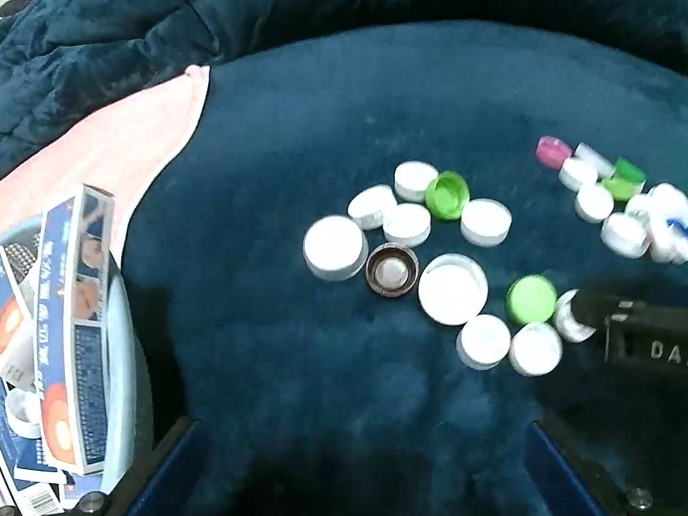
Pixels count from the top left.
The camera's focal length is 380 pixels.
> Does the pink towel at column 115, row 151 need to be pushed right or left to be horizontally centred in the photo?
right
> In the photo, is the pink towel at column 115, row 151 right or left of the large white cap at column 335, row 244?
left
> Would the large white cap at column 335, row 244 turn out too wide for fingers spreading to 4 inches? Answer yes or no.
no
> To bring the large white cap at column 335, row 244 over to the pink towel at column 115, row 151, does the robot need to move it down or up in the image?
up
